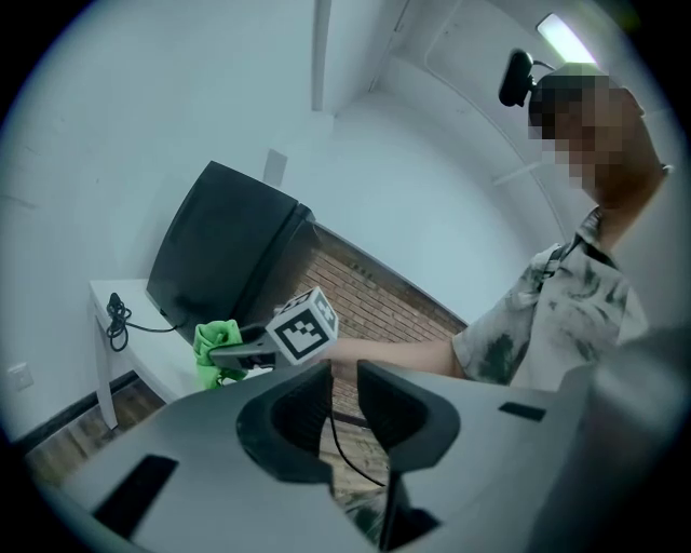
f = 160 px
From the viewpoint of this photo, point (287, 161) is 89 centimeters away.
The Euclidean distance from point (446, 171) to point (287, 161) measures 146 centimeters.
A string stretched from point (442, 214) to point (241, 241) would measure 151 centimeters.
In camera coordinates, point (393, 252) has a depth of 119 centimeters.
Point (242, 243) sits 35 centimeters from the camera.
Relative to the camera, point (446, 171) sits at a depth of 129 centimeters.
